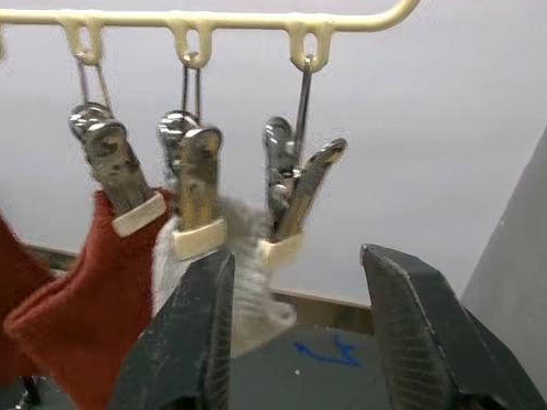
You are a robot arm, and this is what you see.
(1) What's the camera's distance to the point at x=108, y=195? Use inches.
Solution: About 7.3 inches
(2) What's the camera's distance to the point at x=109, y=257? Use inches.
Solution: About 7.7 inches
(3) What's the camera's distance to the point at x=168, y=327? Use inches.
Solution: About 2.7 inches
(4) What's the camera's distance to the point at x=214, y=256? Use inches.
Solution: About 3.6 inches
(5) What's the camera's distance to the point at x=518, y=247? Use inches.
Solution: About 33.8 inches
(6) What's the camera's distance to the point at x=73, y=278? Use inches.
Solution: About 7.9 inches
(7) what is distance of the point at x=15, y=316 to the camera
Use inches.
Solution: About 8.0 inches
